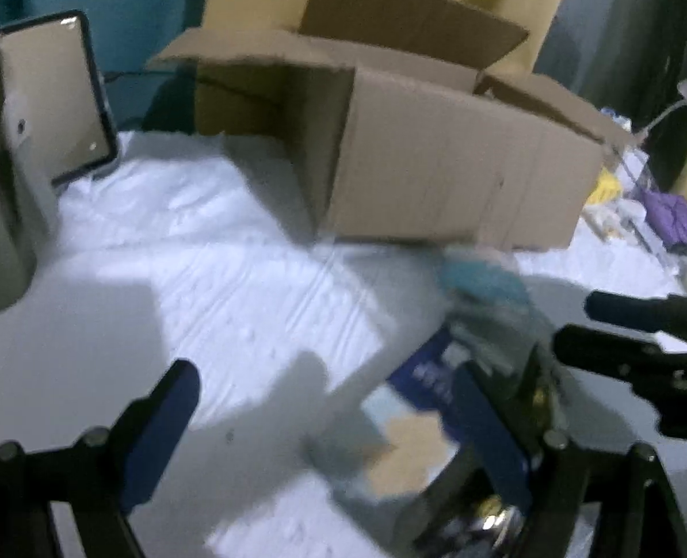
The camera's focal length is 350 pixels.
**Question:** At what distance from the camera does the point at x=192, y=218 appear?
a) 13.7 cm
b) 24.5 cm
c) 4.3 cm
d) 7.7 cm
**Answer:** b) 24.5 cm

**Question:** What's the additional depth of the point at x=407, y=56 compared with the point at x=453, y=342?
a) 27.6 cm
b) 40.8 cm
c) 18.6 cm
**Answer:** c) 18.6 cm

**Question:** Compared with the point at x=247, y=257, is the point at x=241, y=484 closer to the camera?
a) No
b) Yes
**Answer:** b) Yes

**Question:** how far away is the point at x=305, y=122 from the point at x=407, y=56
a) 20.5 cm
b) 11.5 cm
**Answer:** a) 20.5 cm

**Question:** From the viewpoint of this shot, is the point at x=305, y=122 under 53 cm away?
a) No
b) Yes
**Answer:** b) Yes

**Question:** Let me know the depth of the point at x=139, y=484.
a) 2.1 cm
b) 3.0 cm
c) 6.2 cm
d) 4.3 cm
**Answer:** c) 6.2 cm

